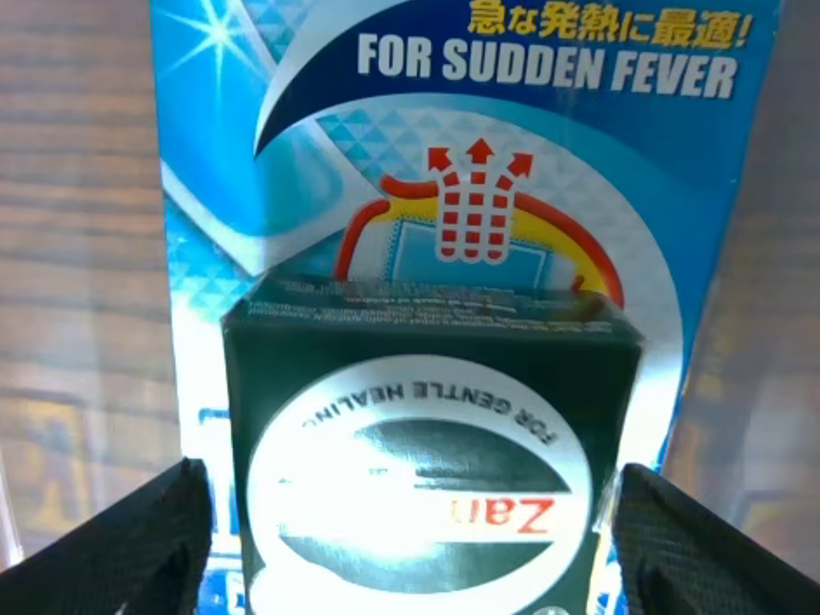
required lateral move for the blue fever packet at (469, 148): right
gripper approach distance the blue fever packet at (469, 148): 28 mm
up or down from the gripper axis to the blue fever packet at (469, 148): up
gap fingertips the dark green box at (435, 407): 22 mm
